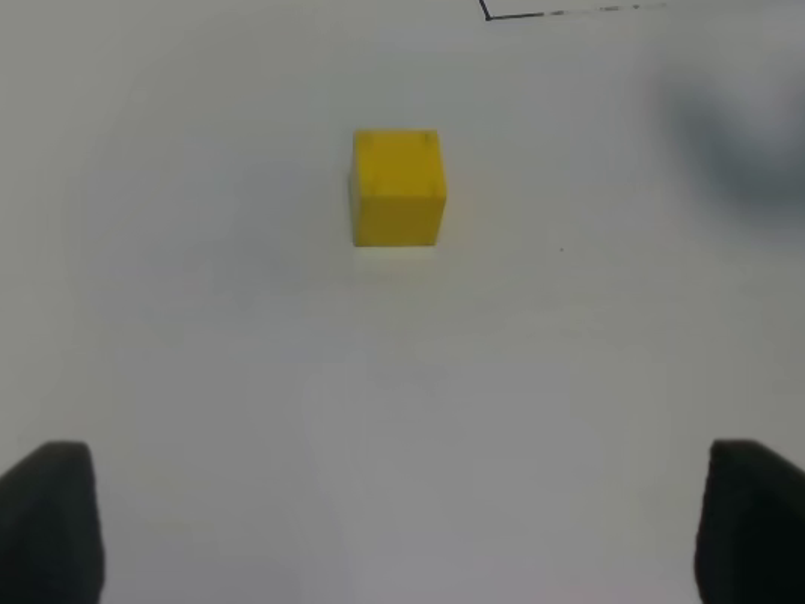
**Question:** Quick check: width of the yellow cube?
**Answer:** About 4.3 cm

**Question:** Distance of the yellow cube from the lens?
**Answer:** About 41.2 cm

